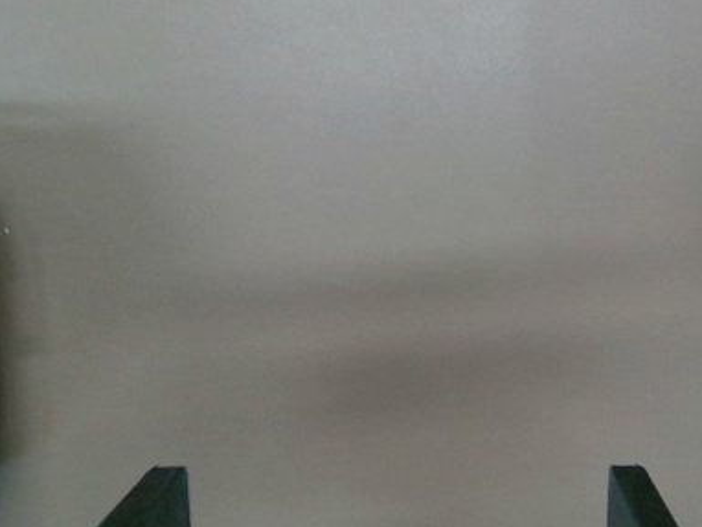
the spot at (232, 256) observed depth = 613 millimeters
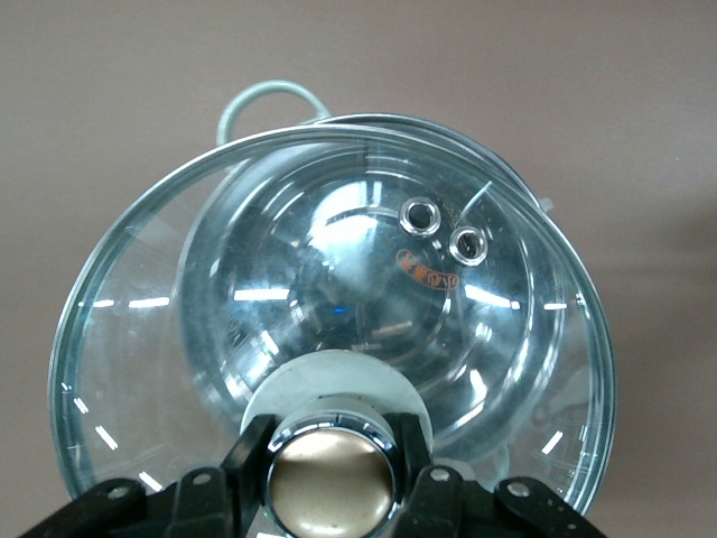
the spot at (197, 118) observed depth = 376 millimeters
